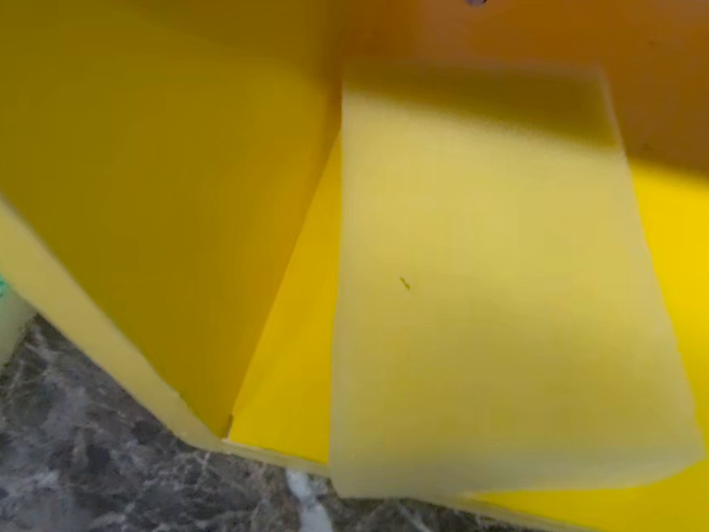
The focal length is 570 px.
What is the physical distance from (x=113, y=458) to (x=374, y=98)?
103mm

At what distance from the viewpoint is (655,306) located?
11.1 centimetres

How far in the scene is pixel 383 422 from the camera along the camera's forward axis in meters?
0.105

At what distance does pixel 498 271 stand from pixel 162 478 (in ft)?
0.304

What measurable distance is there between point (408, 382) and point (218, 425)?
0.161 feet

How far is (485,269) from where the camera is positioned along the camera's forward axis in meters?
0.118

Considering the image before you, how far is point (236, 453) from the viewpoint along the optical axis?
0.145 metres

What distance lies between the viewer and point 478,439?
0.103 metres

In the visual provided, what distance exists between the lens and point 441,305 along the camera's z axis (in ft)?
0.377

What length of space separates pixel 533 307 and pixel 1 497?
0.421 feet

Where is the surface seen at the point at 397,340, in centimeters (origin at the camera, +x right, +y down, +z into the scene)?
(0.9, 1.4, 11.2)

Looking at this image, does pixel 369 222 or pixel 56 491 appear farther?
pixel 56 491

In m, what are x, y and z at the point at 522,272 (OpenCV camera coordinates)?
(0.036, 0.001, 0.117)

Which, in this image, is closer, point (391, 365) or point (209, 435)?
point (391, 365)

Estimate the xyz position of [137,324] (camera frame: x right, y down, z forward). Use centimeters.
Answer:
(-3.4, 0.9, 10.0)

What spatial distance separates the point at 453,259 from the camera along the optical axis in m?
0.119

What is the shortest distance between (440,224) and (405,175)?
0.015 metres

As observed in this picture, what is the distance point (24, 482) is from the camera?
0.490ft

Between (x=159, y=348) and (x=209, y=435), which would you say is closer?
(x=159, y=348)

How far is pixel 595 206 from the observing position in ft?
0.407

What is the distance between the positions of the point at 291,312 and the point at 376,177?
42 mm
